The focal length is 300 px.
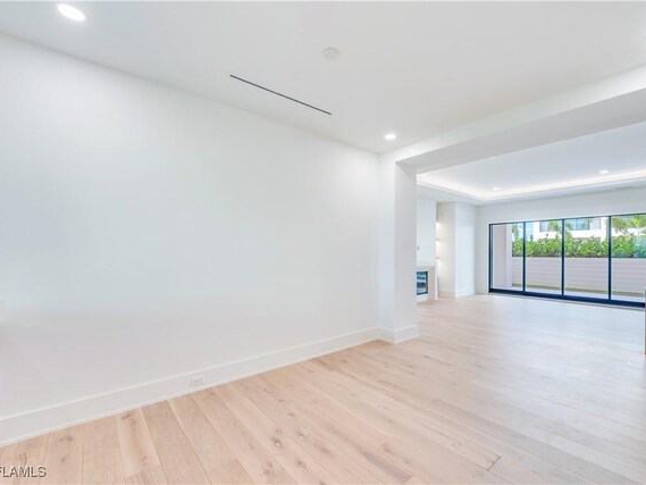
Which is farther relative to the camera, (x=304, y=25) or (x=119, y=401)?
(x=119, y=401)

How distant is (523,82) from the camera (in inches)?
102

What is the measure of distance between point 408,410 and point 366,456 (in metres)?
0.68

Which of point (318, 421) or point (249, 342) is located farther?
point (249, 342)

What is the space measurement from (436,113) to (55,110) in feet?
11.0

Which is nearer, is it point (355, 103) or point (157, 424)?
point (157, 424)

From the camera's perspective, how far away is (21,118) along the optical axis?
2.20 metres

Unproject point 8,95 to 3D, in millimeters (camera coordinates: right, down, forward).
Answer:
(-2200, -1026, 2169)

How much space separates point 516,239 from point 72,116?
10263 mm

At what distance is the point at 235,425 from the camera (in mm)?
2313

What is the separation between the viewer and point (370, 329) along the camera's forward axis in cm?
438

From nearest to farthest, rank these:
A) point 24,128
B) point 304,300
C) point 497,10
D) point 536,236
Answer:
point 497,10, point 24,128, point 304,300, point 536,236

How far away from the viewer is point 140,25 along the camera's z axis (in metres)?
2.05

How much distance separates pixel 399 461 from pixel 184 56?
3259 mm

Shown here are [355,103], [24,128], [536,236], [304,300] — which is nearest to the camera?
[24,128]

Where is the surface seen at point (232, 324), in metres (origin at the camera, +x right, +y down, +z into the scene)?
(-0.92, 0.84, 3.11)

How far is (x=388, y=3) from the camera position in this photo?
5.95 feet

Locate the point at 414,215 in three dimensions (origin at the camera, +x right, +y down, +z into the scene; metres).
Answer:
(1.41, -0.41, 4.56)

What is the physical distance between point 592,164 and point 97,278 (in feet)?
24.6

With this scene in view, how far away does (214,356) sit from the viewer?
2.99 metres

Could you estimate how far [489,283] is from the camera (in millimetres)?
9243

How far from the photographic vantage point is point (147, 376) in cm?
263

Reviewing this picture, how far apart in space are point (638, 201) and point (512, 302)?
11.4 ft
